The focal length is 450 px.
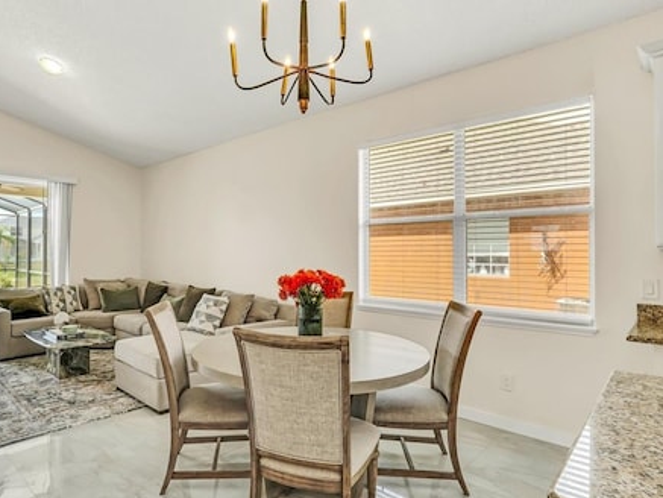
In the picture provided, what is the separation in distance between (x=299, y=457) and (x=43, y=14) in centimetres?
370

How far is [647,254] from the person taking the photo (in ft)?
9.31

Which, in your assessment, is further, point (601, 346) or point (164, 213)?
point (164, 213)

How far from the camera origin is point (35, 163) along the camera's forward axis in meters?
5.71

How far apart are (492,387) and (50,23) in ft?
14.4

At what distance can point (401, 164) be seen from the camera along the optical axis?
12.8 ft

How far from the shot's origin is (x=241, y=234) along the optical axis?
521 centimetres

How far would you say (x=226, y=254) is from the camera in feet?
17.8

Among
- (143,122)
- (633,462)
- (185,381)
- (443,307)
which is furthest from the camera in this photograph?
(143,122)

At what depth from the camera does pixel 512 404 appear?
129 inches

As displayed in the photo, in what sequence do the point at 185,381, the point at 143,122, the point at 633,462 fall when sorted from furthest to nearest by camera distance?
the point at 143,122
the point at 185,381
the point at 633,462

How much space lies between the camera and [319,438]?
176 cm

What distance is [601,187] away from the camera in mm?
2984

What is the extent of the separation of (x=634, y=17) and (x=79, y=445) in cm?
432

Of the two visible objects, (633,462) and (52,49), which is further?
(52,49)

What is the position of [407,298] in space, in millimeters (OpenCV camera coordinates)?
(616, 418, 3880)

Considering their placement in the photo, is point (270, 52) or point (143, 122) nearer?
point (270, 52)

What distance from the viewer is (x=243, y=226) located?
5.19 metres

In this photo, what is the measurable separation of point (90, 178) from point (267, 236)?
3375mm

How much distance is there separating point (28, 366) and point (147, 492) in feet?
10.1

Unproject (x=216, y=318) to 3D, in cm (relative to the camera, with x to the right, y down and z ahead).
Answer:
(-121, 71, 452)

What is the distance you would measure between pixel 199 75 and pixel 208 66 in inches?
8.0

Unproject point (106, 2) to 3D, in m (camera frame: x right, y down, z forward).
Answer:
(-1.62, -1.77, 3.05)
